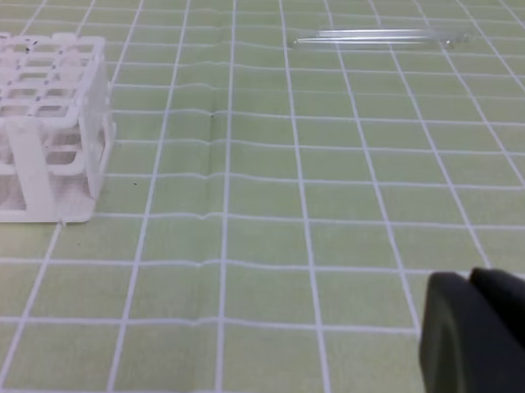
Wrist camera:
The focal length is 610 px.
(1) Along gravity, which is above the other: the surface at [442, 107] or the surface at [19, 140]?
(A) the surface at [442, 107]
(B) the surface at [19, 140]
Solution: (B) the surface at [19, 140]
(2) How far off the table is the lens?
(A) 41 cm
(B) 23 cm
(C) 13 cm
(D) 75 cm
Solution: (B) 23 cm
